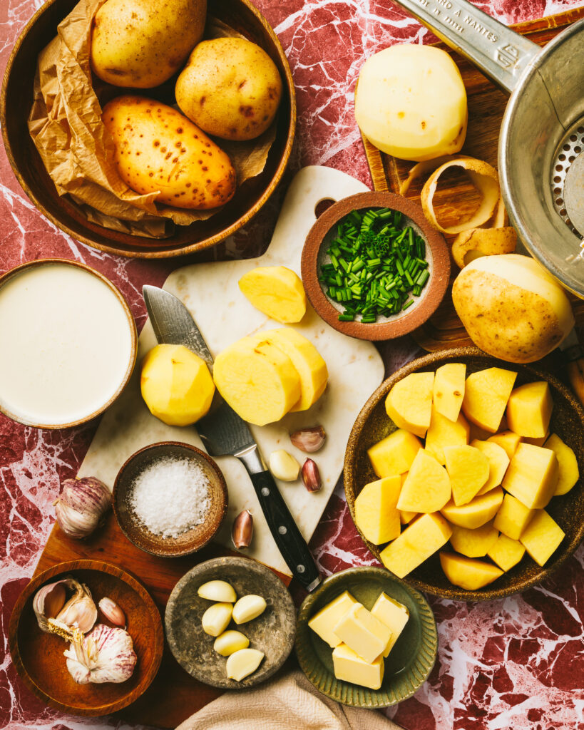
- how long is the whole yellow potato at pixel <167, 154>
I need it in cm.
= 10.5
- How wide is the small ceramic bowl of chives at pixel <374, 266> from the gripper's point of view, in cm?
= 10.6
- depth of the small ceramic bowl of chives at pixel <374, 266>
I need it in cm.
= 57.6
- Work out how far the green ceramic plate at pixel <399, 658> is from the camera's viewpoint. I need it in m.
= 0.600
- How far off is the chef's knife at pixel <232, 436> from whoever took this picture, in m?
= 0.596
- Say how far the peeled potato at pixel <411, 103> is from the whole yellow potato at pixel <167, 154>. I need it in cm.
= 16.6
